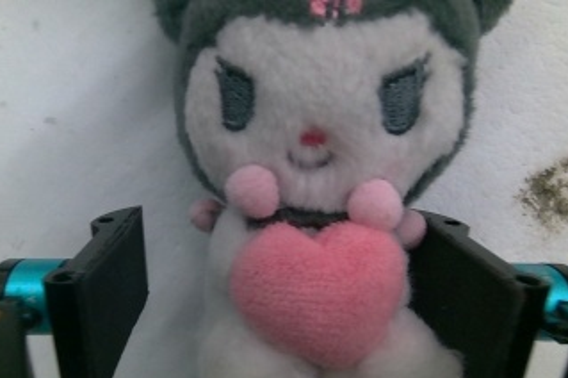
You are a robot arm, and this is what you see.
For the fuzzy pink heart, the width is 24 mm.
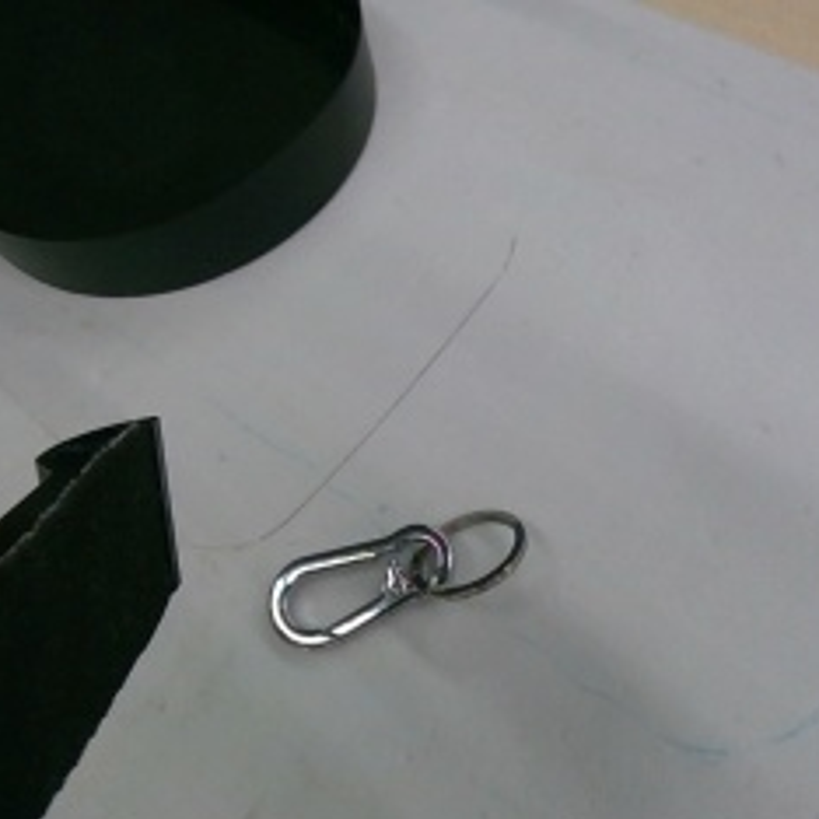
For the carabiner clip near column 411, row 551, the width is 19 mm.
